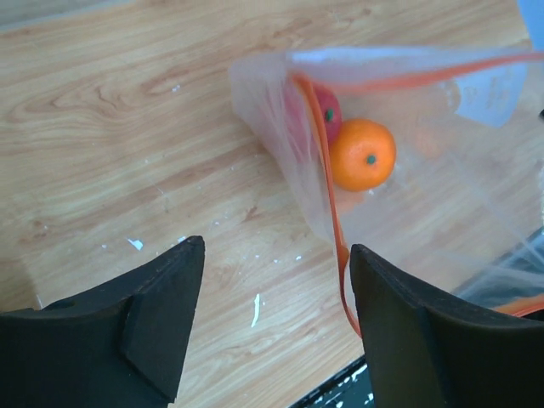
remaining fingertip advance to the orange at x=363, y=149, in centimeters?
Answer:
16.7 centimeters
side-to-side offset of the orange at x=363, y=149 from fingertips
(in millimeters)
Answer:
80 millimeters to the right
